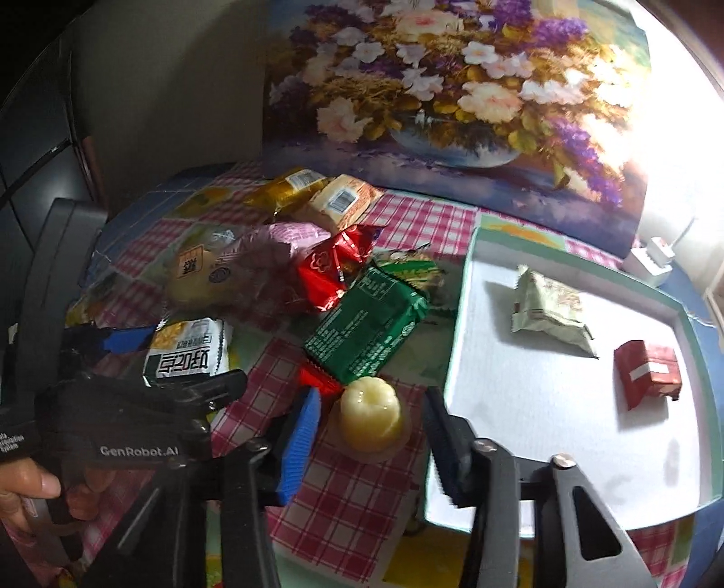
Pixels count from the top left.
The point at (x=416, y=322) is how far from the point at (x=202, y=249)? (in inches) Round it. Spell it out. seven inches
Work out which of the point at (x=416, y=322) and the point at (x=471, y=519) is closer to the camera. the point at (x=471, y=519)
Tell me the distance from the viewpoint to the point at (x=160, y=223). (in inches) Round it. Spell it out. fourteen inches
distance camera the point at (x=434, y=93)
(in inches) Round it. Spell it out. ten inches
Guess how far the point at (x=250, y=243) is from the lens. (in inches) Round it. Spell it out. seven inches
